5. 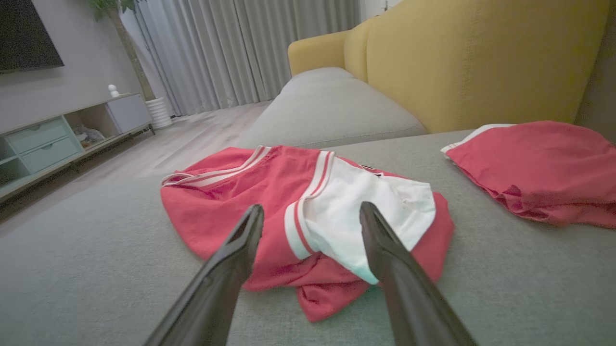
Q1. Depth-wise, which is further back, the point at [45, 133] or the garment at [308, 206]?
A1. point at [45, 133]

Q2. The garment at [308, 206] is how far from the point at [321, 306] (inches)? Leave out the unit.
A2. 3.1

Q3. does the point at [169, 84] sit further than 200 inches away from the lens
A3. no

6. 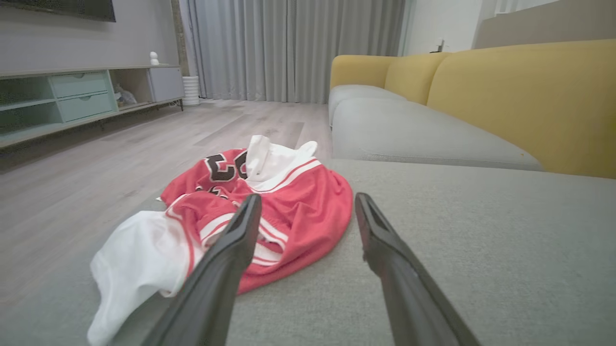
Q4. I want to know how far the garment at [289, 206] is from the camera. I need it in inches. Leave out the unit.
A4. 10.6

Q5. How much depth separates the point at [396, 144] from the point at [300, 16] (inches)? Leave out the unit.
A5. 98.2

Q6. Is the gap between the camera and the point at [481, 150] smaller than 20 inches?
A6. no

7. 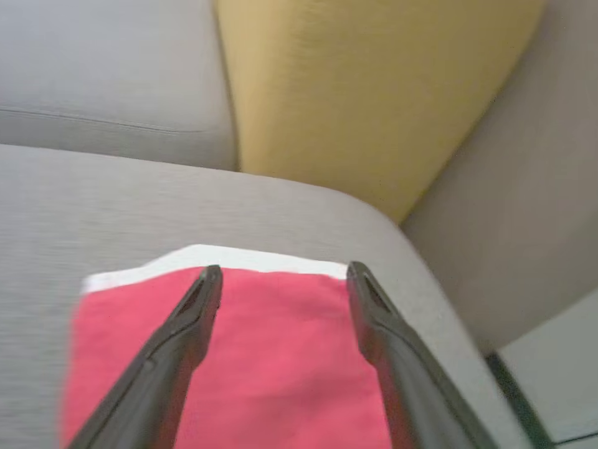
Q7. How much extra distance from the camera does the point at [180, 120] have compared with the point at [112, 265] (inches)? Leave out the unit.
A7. 10.2

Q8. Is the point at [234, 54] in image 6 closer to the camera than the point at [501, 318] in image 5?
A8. no

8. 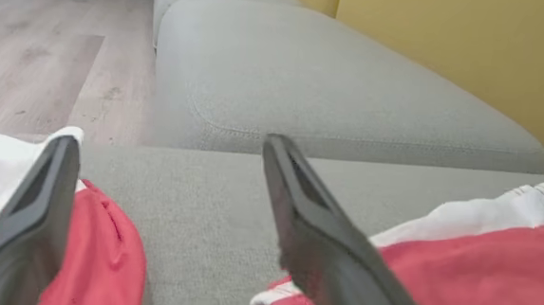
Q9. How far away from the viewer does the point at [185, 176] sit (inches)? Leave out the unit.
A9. 15.8

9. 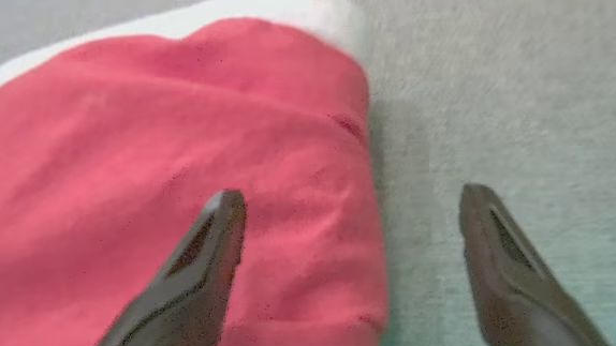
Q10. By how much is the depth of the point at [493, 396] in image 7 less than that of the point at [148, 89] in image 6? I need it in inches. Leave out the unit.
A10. 78.4

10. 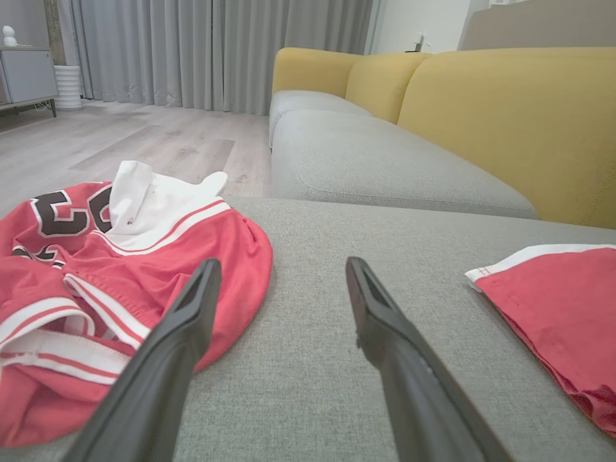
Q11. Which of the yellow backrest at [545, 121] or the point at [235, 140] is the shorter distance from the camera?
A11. yellow backrest at [545, 121]

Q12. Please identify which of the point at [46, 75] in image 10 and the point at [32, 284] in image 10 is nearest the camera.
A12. point at [32, 284] in image 10

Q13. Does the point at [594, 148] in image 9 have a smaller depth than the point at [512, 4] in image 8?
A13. yes

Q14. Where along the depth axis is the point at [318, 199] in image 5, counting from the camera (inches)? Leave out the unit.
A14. 8.6

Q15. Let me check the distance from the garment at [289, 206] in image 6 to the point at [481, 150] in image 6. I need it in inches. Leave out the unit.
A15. 26.6

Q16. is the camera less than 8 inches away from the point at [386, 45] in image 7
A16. no

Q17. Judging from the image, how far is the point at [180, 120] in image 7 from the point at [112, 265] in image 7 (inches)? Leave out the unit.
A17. 12.5

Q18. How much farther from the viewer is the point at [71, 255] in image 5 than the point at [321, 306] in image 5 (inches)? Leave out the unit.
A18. 4.5

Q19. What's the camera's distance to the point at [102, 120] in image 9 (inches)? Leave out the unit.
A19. 4.9

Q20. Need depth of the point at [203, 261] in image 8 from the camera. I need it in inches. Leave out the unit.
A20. 11.8

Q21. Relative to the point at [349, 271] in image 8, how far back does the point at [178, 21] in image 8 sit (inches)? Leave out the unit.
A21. 45.6

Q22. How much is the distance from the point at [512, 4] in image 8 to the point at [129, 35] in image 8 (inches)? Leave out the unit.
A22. 72.7

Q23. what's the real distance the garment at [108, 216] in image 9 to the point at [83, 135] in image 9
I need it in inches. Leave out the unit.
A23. 0.8

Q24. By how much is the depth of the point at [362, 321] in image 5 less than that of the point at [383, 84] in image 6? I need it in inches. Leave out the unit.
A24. 97.8

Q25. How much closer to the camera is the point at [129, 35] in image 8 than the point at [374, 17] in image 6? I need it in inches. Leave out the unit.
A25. 32.9

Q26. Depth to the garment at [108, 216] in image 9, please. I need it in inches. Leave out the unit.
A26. 4.7

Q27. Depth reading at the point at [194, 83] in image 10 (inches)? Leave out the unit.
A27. 131.0

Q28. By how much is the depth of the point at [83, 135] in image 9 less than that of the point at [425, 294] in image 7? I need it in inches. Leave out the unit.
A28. 6.5

